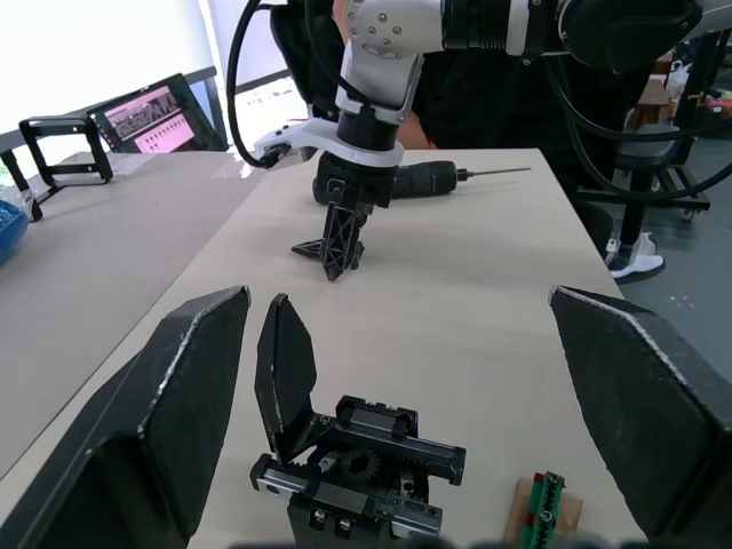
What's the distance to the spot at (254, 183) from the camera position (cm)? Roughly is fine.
62 cm
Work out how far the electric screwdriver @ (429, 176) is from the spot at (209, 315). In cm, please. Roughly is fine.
49 cm
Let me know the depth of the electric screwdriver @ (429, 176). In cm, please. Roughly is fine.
54 cm
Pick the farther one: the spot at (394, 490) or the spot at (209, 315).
the spot at (394, 490)
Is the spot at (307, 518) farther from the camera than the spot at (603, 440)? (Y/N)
Y
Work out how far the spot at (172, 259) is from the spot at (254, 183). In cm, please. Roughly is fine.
20 cm
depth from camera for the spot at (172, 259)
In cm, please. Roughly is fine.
46 cm
